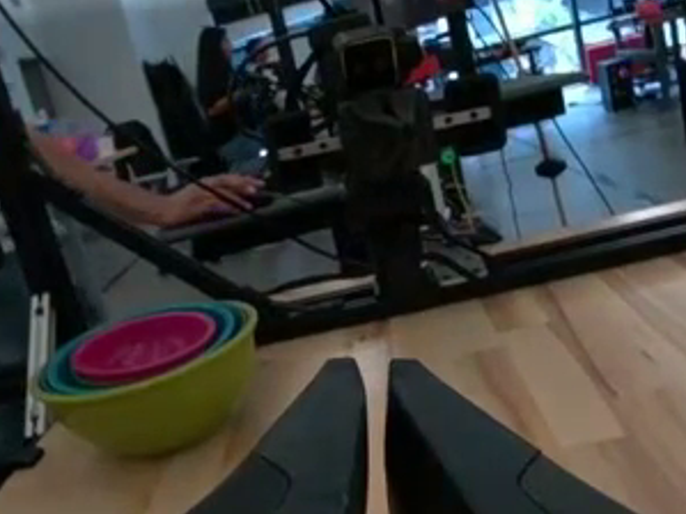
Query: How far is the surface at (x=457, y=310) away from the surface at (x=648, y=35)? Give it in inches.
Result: roughly 188.4 inches
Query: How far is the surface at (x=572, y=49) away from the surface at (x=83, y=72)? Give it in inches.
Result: roughly 128.1 inches
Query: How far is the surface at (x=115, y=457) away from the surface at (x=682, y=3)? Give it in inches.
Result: roughly 193.7 inches
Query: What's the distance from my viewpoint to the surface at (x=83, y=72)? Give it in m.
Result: About 4.983 metres.
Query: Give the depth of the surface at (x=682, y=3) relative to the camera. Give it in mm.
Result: Around 4635 millimetres.
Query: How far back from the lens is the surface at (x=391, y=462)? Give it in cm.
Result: Close to 9.5 centimetres.
